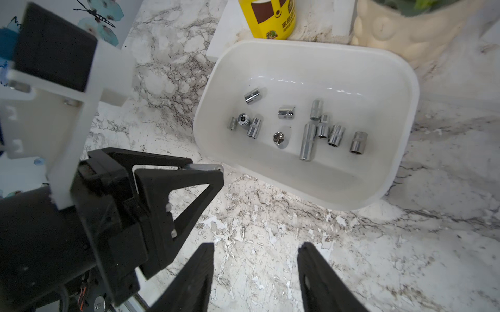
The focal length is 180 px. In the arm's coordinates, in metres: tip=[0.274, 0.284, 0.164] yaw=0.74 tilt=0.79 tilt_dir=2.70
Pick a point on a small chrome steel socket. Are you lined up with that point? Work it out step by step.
Small chrome steel socket: at (358, 143)
Where the gripper would land, going straight down: (292, 224)
Offset right in the image ≈ 0.087 m
Offset up in the image ≈ 0.094 m
Image right, in the arm's axes = (cos(yaw), sin(yaw)) = (cos(0.74), sin(0.74)) = (0.738, 0.674)
Image up, in the arm's axes = (-sin(yaw), cos(yaw)) = (-0.674, 0.738)
Move = offset right × image right + offset up × image up = 0.087 × (0.738, 0.674) + 0.094 × (-0.674, 0.738) = (0.001, 0.128) m
New position = tip + move = (0.274, 0.284) + (0.001, 0.128) = (0.275, 0.412) m
Distance to move = √(0.001² + 0.128²) = 0.128 m
Lined up (within 0.02 m)? 0.128 ≥ 0.02, so no
